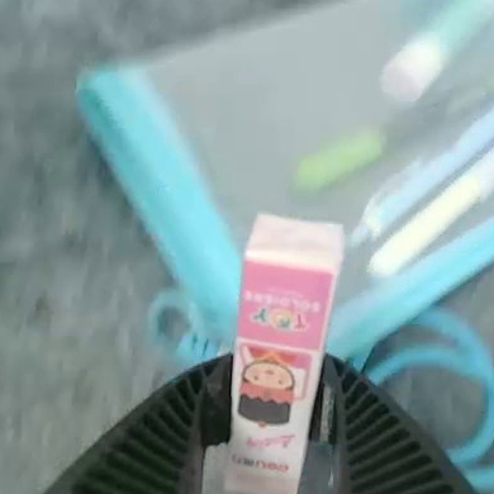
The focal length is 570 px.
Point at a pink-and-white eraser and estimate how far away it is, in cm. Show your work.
Location: (286, 300)
Opposite edges: (235, 349), (321, 363)
Apparent span = sqrt((321 - 235)**2 + (363 - 349)**2) = 87 px
Actual span ~ 1.7 cm
Depth = focal length * actual span / apparent span = 570 * 1.7 / 87 = 11.1 cm
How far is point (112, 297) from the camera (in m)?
0.186
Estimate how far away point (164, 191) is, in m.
0.193
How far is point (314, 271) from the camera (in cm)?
10.0
